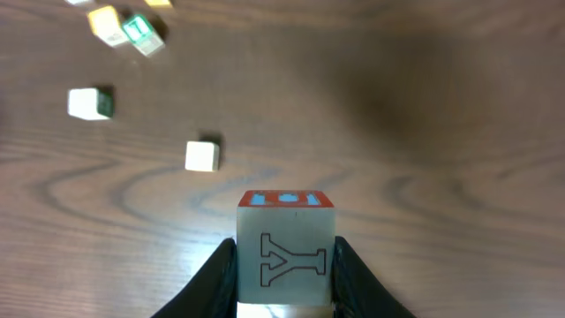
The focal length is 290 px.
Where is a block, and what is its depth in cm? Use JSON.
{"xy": [285, 217], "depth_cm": 8.6}
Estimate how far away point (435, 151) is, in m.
0.34
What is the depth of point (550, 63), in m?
0.34
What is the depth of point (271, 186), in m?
0.34
